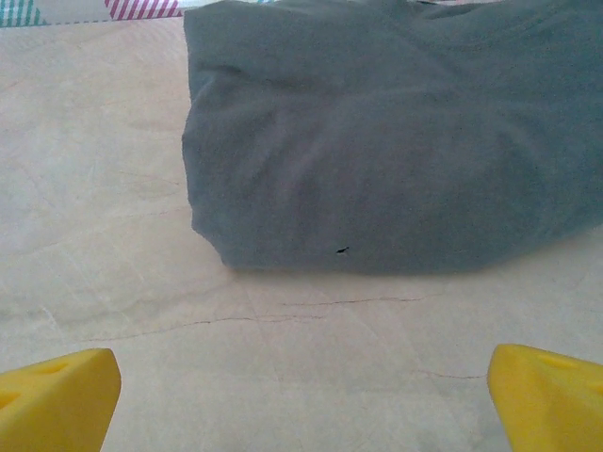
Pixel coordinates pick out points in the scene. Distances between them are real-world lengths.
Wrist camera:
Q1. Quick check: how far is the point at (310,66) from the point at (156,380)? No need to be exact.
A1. approximately 6 in

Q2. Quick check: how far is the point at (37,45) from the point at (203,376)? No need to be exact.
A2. approximately 16 in

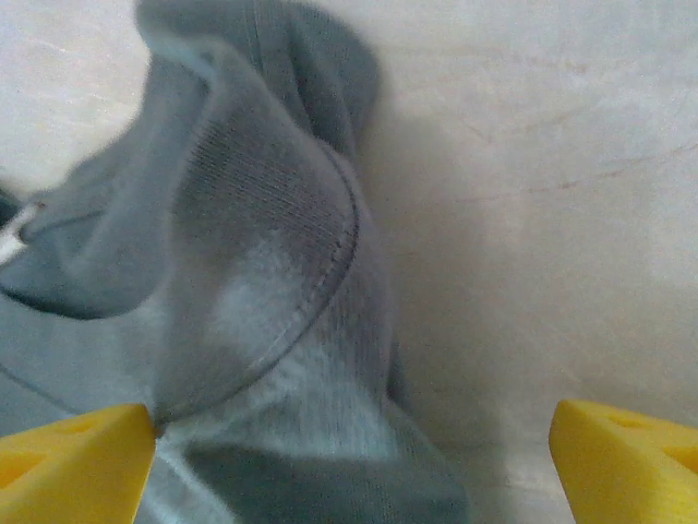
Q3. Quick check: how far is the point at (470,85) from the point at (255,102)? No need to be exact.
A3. approximately 2 in

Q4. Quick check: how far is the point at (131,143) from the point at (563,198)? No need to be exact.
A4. approximately 5 in

